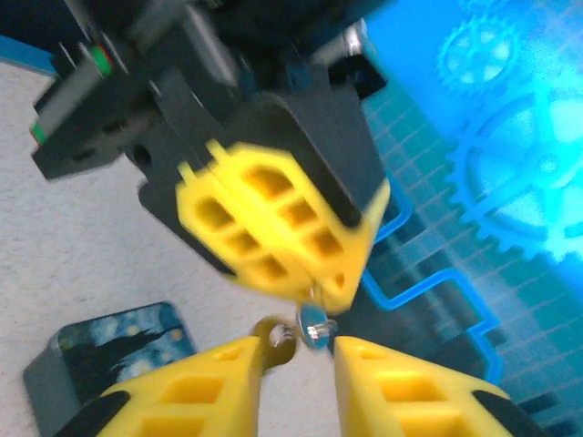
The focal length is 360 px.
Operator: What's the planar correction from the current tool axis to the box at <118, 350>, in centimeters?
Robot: Go 15.8 cm left and 17.1 cm down.
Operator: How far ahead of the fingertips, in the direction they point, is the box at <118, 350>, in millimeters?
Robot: Around 165 mm forward.
